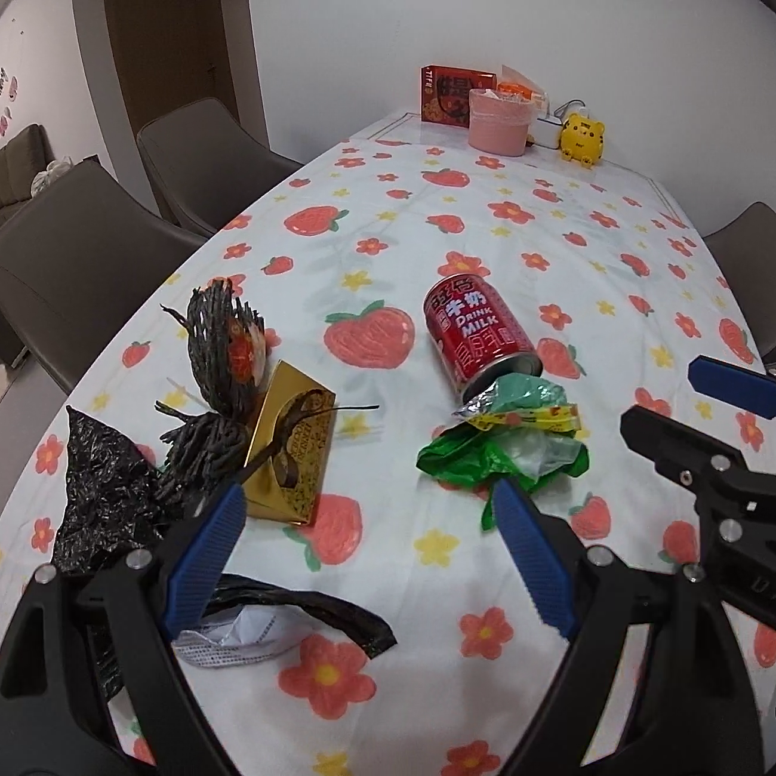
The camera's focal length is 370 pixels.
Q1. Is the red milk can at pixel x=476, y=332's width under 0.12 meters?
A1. Yep.

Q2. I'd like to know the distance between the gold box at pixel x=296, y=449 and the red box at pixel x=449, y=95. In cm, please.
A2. It comes to 91.7 centimeters.

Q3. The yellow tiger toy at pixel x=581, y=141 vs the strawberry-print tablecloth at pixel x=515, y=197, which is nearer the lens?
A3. the strawberry-print tablecloth

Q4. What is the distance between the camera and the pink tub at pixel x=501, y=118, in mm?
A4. Maybe 541 millimeters.

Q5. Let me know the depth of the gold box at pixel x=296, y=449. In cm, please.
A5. 22.3 centimeters, roughly.

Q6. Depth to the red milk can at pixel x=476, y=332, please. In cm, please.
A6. I'd say 23.2 centimeters.

